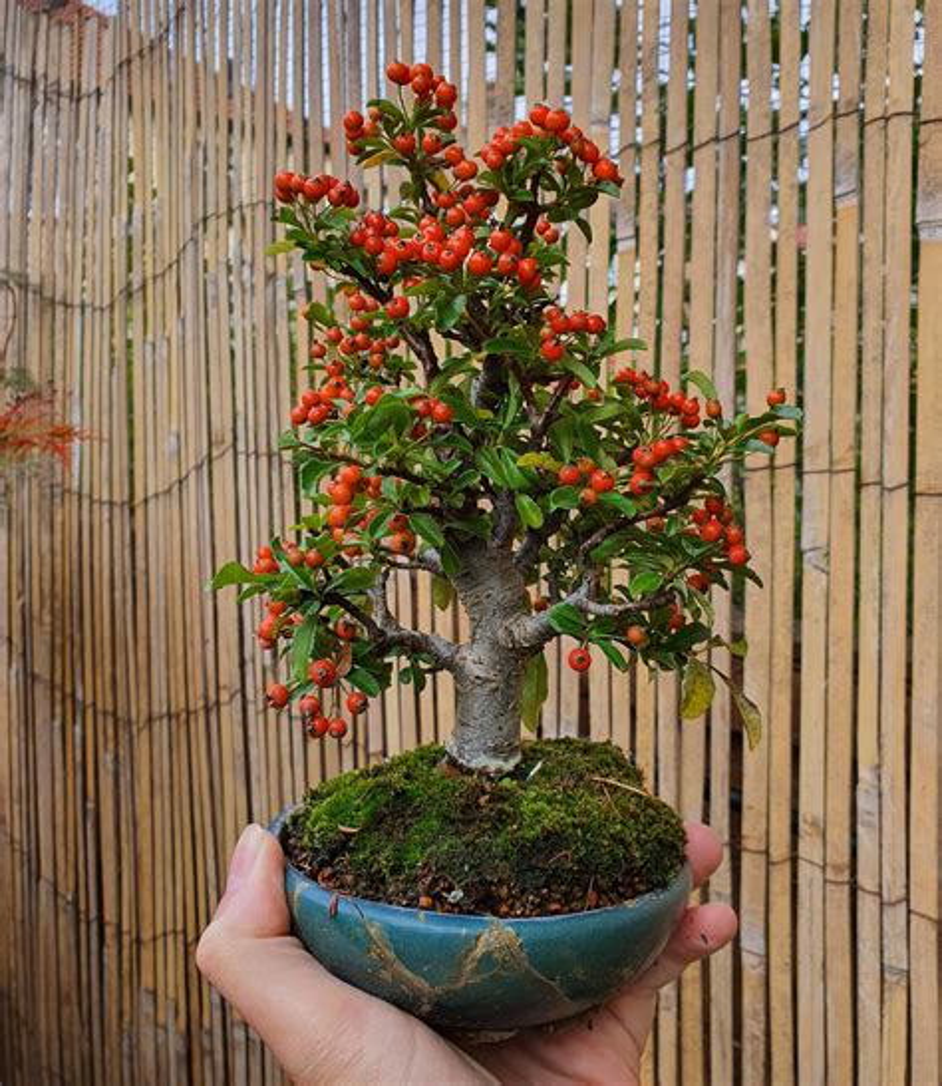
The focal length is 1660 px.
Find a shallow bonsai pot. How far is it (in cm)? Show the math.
Location: (481, 951)
Edges: (299, 935), (652, 959)
Size in pixels = sqrt((652 - 299)**2 + (959 - 935)**2) = 354 px
Real size ~ 10.2 cm
Distance = focal length * real size / size in pixels = 1660 * 10.2 / 354 = 47.8 cm
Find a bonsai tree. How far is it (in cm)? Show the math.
Location: (483, 438)
Edges: (424, 68), (519, 754)
Size in pixels = sqrt((519 - 424)**2 + (754 - 68)**2) = 693 px
Real size ~ 21.2 cm
Distance = focal length * real size / size in pixels = 1660 * 21.2 / 693 = 50.8 cm
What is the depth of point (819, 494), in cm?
67.7
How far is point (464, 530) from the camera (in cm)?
52.5
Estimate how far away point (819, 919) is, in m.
0.682
